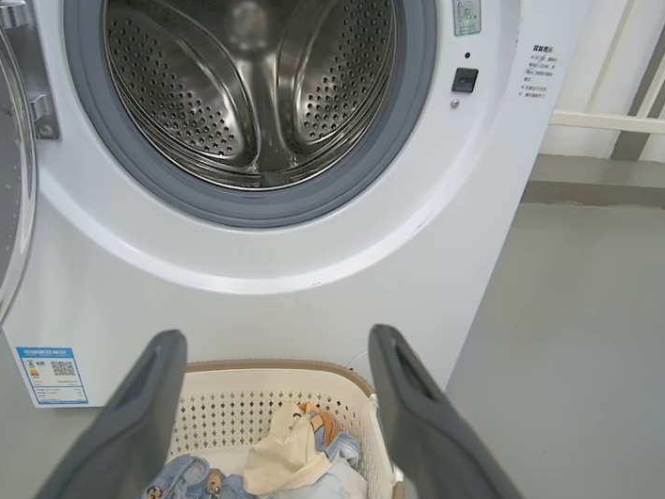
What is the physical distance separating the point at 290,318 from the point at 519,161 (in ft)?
0.978

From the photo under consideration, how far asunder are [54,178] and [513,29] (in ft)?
1.429

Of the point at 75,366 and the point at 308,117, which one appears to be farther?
the point at 308,117

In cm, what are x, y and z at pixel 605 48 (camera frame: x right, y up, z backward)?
(75.8, 55.9, -135.1)

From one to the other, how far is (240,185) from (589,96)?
1.313m

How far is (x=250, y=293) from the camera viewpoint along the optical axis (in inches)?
20.30

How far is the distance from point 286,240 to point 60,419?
39.0 centimetres

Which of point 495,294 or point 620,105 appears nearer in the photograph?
point 495,294

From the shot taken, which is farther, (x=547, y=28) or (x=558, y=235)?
(x=558, y=235)

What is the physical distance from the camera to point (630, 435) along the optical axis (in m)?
0.686

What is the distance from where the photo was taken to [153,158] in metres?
0.432

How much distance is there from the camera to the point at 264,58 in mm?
709

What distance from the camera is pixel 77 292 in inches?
18.62

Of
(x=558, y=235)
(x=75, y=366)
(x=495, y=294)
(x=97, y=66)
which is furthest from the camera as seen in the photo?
(x=558, y=235)

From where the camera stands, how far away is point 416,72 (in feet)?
1.423

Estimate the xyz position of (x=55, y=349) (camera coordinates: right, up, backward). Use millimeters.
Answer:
(-323, -118, -510)

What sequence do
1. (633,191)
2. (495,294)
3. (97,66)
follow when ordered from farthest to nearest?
1. (633,191)
2. (495,294)
3. (97,66)

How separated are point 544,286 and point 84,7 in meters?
0.956

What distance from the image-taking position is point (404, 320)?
57.6cm

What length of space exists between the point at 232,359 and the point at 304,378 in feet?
0.289

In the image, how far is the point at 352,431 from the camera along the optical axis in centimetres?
54.6

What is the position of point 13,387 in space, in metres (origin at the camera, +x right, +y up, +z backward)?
(-0.447, -0.195, -0.603)

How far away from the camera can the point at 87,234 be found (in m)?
0.440
